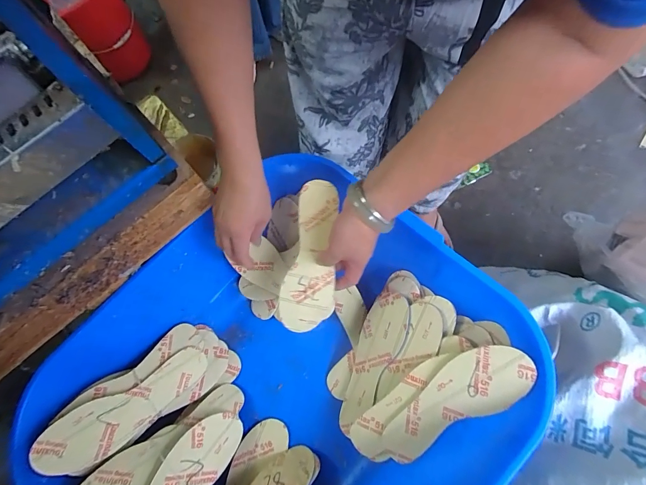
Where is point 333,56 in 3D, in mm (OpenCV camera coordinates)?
(18, -307, 561)

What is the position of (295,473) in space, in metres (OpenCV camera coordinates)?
(-0.041, 0.342, 0.504)

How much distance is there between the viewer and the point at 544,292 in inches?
24.81

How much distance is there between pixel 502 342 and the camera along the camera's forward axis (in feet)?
1.440

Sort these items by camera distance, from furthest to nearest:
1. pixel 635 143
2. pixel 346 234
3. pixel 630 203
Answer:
pixel 635 143 → pixel 630 203 → pixel 346 234

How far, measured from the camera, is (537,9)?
0.247 metres

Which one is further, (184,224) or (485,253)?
(485,253)

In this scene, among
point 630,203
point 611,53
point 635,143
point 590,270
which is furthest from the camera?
point 635,143

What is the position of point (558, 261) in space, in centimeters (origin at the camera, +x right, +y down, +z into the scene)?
(69.1, 5.6, 99.4)

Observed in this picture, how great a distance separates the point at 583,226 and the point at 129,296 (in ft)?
3.069

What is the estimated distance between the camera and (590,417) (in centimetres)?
43.9

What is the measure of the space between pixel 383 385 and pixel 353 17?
0.532m

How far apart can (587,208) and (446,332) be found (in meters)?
0.857

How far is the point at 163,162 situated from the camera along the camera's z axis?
0.415 m

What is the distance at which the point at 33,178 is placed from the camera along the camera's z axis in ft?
1.116

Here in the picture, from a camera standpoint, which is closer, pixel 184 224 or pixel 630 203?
pixel 184 224

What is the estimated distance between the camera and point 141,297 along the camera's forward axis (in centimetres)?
52.8

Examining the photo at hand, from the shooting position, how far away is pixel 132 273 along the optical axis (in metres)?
0.497

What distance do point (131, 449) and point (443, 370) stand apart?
0.449m

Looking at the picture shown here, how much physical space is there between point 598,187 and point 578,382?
0.851 m

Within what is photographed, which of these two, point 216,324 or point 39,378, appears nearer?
point 39,378

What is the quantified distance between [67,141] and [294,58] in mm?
450

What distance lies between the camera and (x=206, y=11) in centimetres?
32.6
